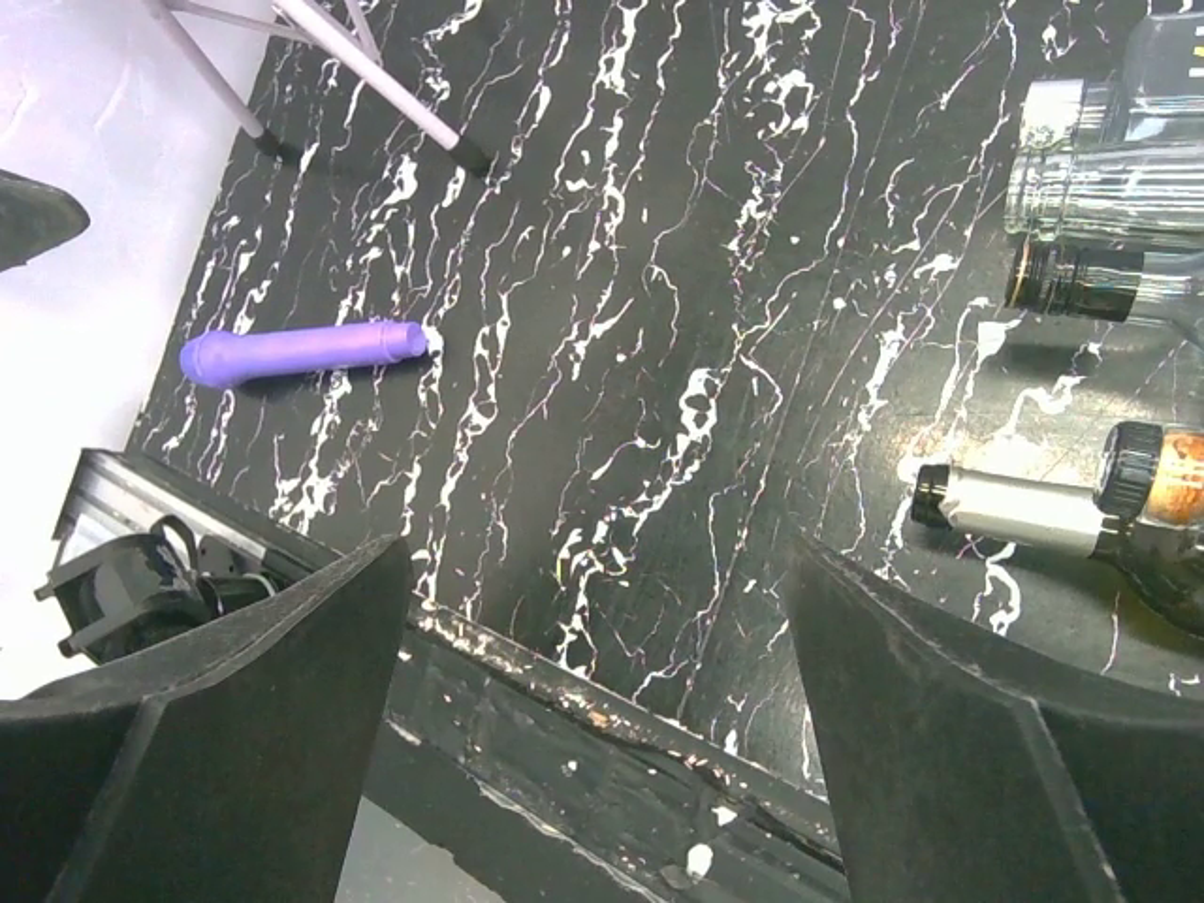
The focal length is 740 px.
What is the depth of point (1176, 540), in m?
0.276
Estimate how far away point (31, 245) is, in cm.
25.0
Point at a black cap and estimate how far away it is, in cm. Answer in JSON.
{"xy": [934, 475], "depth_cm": 31.8}
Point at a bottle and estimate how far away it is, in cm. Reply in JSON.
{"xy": [1043, 516], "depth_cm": 29.7}
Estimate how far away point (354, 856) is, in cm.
51.0
